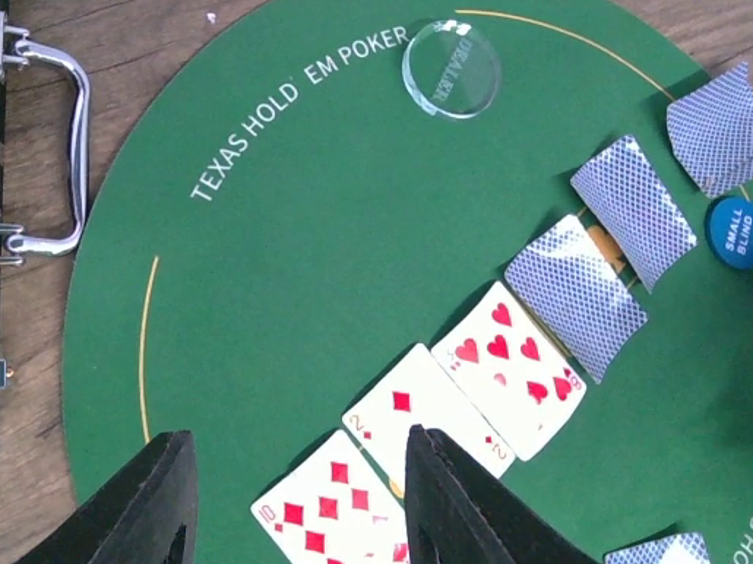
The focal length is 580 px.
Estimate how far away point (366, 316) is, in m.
0.312
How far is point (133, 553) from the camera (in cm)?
6.4
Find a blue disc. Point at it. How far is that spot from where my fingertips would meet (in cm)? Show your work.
Where the fingertips would meet: at (301, 463), depth ~ 9.5 cm
Blue disc: at (736, 216), depth ~ 37.6 cm
Ahead = object depth - fingertip depth = 37.6 - 9.5 = 28.1 cm
Right of the fingertips ~ 29.0 cm
Down from the fingertips ~ -6.0 cm
Straight-line distance = sqrt(ahead**2 + right**2 + down**2) = sqrt(28.1**2 + 29.0**2 + (-6.0)**2) = 40.8 cm
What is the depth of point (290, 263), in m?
0.307
